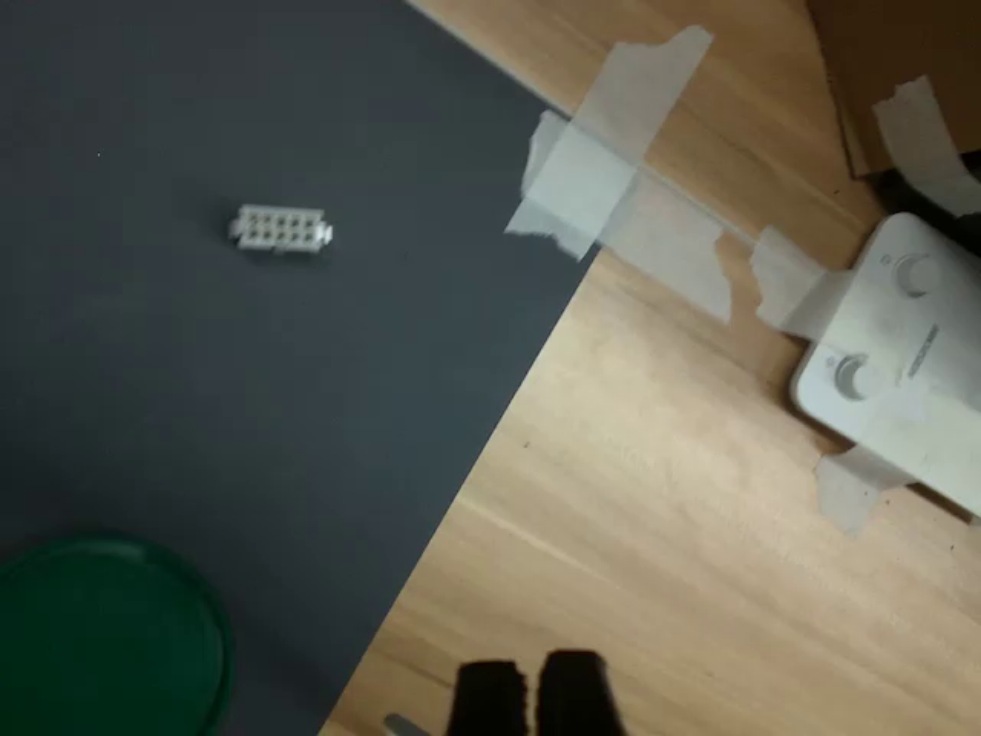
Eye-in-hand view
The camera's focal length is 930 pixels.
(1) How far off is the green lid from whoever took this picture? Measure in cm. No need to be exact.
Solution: 30
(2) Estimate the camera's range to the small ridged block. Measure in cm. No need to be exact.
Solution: 29
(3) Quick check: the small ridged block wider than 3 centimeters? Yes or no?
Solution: no
